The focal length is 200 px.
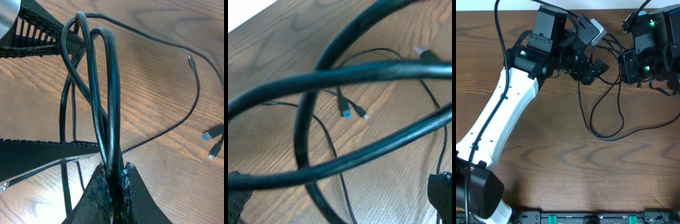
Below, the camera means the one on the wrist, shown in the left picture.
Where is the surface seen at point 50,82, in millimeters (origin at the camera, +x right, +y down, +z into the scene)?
(-140, -66, 461)

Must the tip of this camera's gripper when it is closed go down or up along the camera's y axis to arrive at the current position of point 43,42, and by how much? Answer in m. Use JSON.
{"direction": "up", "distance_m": 0.095}

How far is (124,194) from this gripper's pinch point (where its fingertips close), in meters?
0.027

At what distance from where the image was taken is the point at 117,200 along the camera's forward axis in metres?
0.063

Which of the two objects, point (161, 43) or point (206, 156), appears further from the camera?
point (161, 43)

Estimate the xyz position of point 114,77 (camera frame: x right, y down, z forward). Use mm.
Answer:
(1, -15, 87)

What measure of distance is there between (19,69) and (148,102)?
1.043 ft

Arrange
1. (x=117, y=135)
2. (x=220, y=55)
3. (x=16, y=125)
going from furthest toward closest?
(x=16, y=125)
(x=220, y=55)
(x=117, y=135)

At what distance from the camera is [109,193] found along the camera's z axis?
0.068 m

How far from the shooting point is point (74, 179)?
403 mm

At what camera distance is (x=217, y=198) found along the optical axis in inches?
13.69

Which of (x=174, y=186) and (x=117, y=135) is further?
(x=174, y=186)

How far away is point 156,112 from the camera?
1.312ft

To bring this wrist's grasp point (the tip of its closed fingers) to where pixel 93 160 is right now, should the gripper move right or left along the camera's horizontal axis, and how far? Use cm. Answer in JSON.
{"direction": "left", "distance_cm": 3.6}

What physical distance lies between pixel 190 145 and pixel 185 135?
0.020m

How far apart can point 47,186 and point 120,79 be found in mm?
268

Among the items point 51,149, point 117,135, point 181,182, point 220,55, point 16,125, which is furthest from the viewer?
point 16,125

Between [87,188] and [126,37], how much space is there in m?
0.427

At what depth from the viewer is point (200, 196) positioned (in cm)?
35.3

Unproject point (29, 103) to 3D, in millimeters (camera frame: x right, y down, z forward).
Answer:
(-190, -21, 461)

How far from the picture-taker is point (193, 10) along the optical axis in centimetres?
43.1

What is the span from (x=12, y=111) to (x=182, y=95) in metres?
0.377

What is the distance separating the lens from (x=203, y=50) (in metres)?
0.408

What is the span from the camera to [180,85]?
40.2 cm

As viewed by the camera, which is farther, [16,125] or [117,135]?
[16,125]

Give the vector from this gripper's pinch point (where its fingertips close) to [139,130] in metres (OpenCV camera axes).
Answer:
(0.055, 0.002, 0.304)

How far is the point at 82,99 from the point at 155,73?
0.540ft
